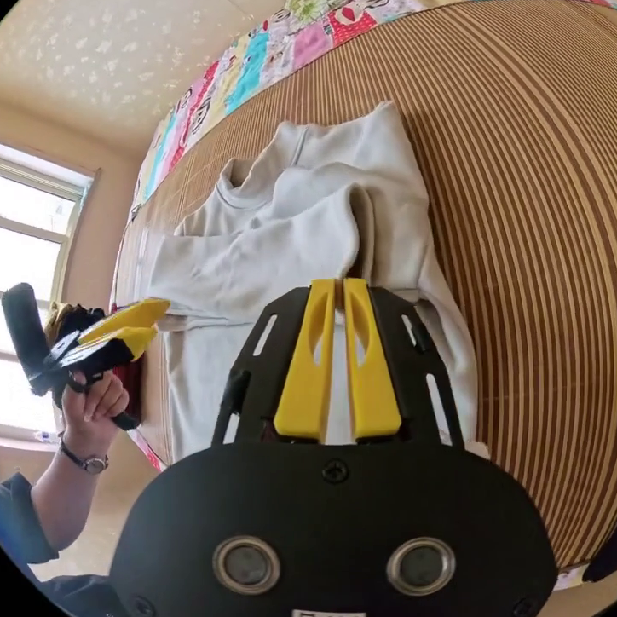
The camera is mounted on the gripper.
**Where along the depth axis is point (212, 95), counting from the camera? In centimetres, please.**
61.8 cm

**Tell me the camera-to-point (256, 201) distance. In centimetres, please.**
31.6 cm

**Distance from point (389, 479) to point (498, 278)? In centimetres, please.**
17.3 cm

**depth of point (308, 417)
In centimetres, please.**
6.5 cm

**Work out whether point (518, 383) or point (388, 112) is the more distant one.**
Point (388, 112)

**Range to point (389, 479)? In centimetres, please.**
4.4 cm

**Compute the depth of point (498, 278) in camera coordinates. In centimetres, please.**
14.4 cm

